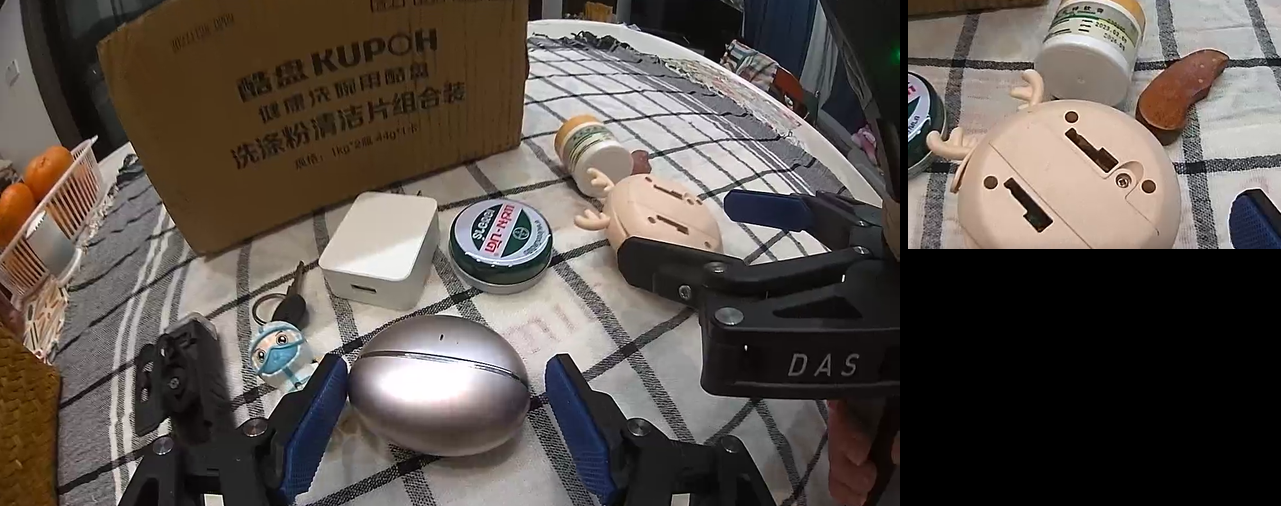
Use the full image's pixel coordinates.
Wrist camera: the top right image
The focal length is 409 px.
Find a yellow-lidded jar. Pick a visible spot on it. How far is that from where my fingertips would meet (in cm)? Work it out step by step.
Where the fingertips would meet: at (1064, 190), depth ≈ 12.9 cm
Yellow-lidded jar: at (1095, 46), depth ≈ 14.8 cm
Forward = object depth − fingertip depth = 14.8 − 12.9 = 1.9 cm
Right of the fingertips ≈ 1.1 cm
Down from the fingertips ≈ -4.8 cm
Distance = √(forward² + right² + down²) = √(1.9² + 1.1² + (-4.8)²) = 5.3 cm
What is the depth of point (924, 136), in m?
0.152
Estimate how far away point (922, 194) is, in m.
0.152
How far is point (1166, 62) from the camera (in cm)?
18.8
